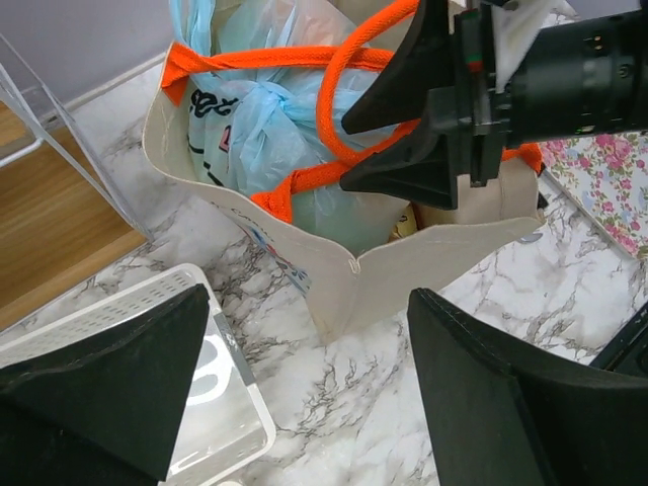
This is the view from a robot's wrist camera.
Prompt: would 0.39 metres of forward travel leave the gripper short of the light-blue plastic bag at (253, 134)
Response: No.

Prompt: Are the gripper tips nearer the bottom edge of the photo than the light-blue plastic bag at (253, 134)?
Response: Yes.

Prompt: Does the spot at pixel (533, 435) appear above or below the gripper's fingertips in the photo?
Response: Below.

